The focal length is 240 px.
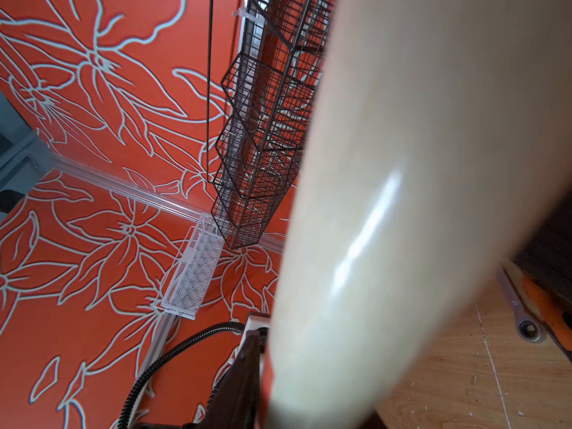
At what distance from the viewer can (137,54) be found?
0.389m

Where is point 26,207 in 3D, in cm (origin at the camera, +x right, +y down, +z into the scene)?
(-70.2, -1.7, 66.9)

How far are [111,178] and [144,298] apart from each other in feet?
1.166

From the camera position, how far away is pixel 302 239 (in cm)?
5.0

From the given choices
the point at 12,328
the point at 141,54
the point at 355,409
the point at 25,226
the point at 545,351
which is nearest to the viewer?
the point at 355,409

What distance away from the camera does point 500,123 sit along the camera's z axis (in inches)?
1.27

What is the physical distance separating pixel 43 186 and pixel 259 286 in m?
0.680

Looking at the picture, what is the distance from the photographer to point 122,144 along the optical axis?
1.974 ft

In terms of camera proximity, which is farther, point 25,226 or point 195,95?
point 25,226

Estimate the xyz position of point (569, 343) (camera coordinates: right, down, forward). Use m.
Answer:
(0.241, 0.102, 0.199)

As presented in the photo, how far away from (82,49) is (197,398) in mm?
755

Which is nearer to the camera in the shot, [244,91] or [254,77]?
[254,77]

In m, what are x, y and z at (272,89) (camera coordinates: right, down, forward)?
(-0.020, -0.177, 0.364)

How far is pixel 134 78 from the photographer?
1.406 feet

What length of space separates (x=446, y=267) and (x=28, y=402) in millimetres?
828

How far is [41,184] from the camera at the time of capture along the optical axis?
703 millimetres

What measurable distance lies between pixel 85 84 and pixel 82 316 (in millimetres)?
510

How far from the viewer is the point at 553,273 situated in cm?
19.3

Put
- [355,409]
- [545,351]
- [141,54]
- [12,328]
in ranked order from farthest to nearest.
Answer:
[12,328], [141,54], [545,351], [355,409]

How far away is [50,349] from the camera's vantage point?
57.1 centimetres

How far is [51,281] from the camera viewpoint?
62.4 centimetres

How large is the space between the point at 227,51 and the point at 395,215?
0.394 metres

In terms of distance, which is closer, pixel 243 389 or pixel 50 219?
pixel 243 389
